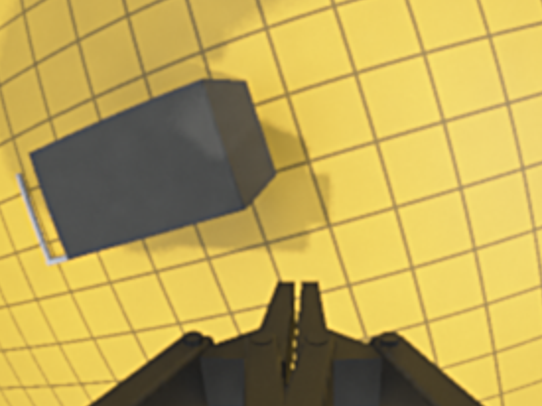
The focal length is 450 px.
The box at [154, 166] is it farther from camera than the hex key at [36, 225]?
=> No
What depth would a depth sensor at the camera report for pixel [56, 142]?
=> 0.133 m
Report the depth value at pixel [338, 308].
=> 0.188 m
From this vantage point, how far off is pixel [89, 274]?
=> 0.208 m
